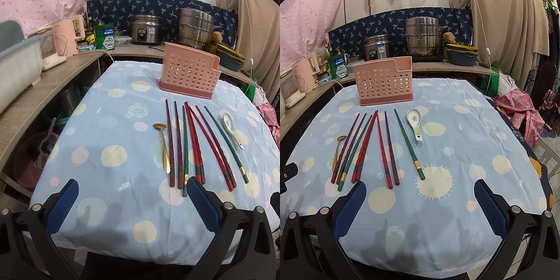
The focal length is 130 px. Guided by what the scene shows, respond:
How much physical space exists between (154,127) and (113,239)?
220 millimetres

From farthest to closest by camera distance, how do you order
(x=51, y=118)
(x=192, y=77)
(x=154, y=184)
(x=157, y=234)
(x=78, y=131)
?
(x=51, y=118), (x=192, y=77), (x=78, y=131), (x=154, y=184), (x=157, y=234)

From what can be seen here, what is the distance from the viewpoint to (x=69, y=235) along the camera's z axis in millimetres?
134

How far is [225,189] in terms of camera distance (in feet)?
0.638

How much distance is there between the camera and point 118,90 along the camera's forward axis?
35.7 cm

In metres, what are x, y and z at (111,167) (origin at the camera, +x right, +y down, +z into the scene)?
(-0.047, 0.045, 0.213)

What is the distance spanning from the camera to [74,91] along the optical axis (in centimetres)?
58.4

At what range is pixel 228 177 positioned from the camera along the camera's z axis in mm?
205

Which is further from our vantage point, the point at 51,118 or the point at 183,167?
the point at 51,118

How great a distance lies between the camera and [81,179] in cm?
19.3

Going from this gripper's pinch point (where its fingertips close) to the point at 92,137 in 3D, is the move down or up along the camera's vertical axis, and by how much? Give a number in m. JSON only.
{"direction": "up", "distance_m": 0.040}

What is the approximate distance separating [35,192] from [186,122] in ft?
1.142

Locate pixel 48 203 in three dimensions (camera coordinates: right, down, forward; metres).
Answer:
(-0.060, 0.042, 0.065)

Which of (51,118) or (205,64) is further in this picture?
(51,118)

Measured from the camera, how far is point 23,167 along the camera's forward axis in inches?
16.99

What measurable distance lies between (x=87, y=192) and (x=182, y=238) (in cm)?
16.0

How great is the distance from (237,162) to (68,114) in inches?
27.19

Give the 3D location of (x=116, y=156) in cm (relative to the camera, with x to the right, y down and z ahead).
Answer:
(-4.0, 2.9, 22.7)

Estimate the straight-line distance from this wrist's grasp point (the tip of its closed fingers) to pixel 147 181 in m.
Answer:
0.081

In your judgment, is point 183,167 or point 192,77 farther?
point 192,77

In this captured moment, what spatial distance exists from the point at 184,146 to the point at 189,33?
86.5 centimetres

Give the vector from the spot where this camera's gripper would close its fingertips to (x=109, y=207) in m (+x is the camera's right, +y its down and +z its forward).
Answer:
(-0.034, 0.063, 0.041)

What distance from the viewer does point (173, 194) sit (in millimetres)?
191

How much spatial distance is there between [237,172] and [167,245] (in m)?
0.198

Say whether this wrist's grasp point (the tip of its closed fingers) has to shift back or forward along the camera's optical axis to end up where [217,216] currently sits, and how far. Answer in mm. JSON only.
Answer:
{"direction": "back", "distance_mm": 71}

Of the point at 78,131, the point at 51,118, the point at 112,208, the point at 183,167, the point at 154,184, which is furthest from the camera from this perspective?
the point at 51,118

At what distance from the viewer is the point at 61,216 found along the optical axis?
7.0cm
